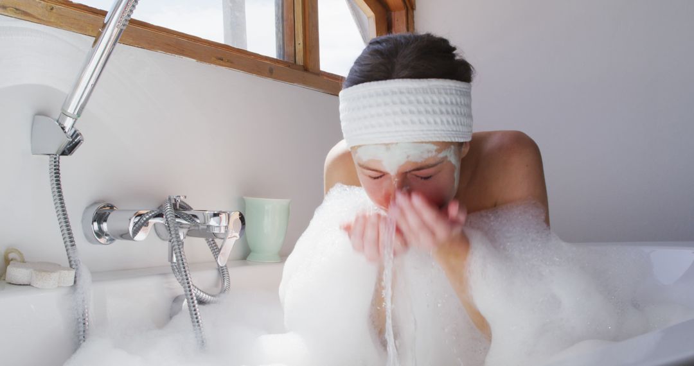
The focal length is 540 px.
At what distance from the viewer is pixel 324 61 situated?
7.63ft

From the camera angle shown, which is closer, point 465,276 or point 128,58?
point 465,276

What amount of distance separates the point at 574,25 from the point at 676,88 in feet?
1.62

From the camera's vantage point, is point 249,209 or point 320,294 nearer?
point 320,294

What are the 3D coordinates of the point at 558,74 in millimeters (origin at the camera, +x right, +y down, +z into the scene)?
(933, -481, 2402)

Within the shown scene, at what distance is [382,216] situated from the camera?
35.6 inches

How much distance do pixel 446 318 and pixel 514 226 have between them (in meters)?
0.24

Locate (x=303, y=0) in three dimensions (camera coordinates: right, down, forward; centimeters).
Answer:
(-16, -69, 206)

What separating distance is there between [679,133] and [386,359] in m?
1.68

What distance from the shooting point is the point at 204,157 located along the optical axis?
161cm

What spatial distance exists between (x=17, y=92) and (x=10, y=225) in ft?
0.93

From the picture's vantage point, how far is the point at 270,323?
1.39 meters

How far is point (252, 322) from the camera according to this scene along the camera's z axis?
138cm

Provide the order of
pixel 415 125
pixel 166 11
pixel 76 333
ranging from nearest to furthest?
pixel 415 125 → pixel 76 333 → pixel 166 11

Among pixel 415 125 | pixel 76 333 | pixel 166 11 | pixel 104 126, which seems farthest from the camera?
pixel 166 11

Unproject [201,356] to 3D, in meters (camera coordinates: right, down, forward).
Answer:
(-0.31, 0.37, 1.17)

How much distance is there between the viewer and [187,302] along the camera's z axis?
1.17 m

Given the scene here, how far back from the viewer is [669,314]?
1187mm

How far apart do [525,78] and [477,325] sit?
1713 millimetres

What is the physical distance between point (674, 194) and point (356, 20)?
5.08ft

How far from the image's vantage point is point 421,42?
1023mm

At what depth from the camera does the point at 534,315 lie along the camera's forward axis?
3.21 ft

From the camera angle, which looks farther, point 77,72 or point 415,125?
point 77,72
